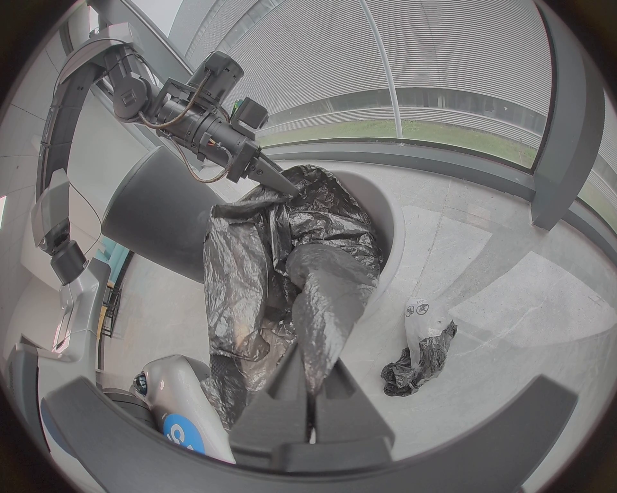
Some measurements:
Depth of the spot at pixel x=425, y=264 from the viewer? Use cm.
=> about 32.4 centimetres
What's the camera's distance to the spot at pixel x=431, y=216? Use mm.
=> about 365 millimetres
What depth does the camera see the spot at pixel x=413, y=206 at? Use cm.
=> about 40.1 centimetres
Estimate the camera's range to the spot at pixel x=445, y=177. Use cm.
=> about 38.8 centimetres
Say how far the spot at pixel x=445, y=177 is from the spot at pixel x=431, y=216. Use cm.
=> about 16.2 centimetres
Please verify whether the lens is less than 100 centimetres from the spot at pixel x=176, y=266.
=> yes
